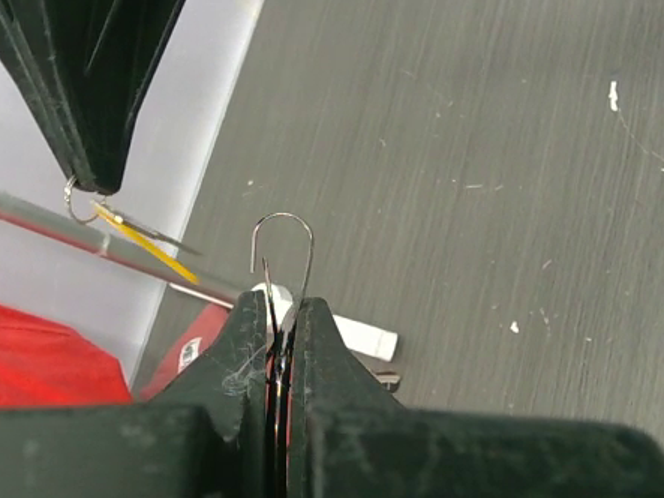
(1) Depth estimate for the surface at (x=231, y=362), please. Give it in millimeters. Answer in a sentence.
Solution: Along the camera's viewing axis, the surface at (x=231, y=362) is 96 mm out.
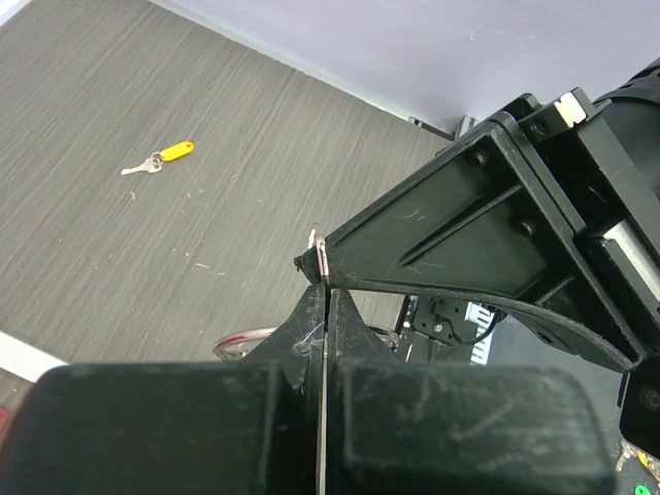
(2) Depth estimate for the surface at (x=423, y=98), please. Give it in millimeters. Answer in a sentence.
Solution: Along the camera's viewing axis, the surface at (x=423, y=98) is 720 mm out.
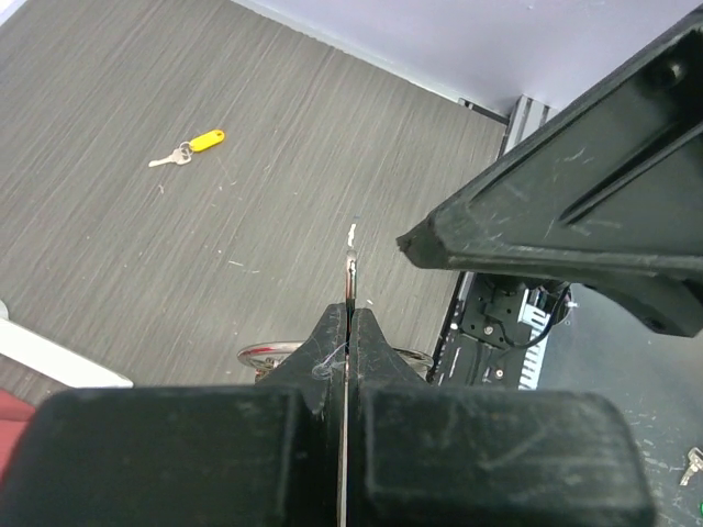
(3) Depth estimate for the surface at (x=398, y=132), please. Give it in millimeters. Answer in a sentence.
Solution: Along the camera's viewing axis, the surface at (x=398, y=132) is 629 mm out.
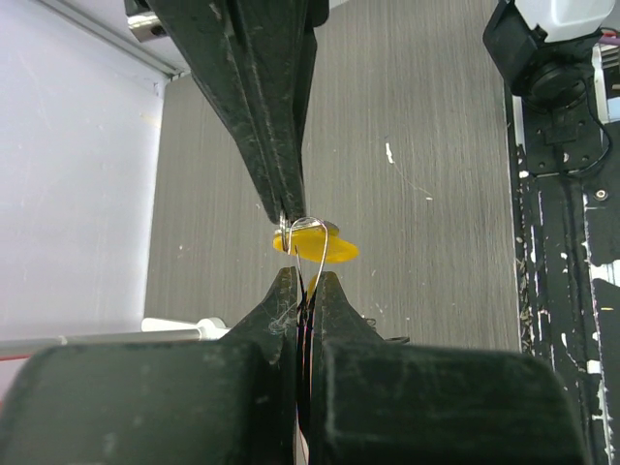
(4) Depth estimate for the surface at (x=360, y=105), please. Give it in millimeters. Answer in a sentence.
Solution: Along the camera's viewing axis, the surface at (x=360, y=105) is 577 mm out.
